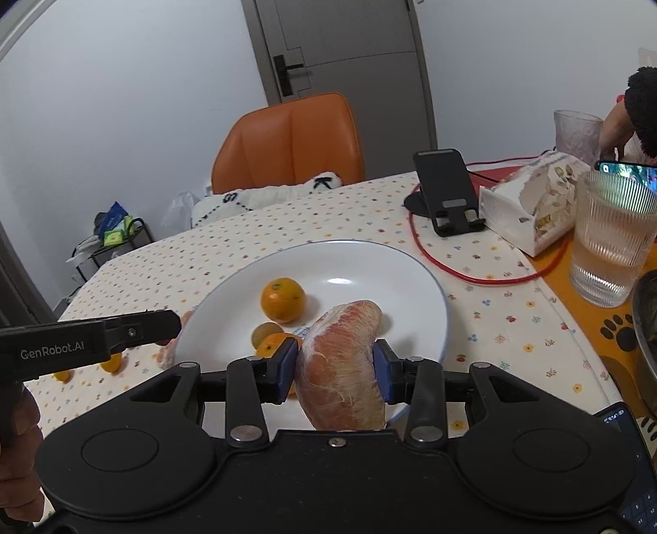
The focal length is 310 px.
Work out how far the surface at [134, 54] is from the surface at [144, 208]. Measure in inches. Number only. 40.0
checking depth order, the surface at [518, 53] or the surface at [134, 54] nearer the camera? surface at [518, 53]
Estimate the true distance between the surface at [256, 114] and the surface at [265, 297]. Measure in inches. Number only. 30.3
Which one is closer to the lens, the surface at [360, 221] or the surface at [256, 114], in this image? surface at [360, 221]
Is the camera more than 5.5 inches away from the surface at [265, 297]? yes
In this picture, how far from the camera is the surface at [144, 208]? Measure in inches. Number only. 68.6
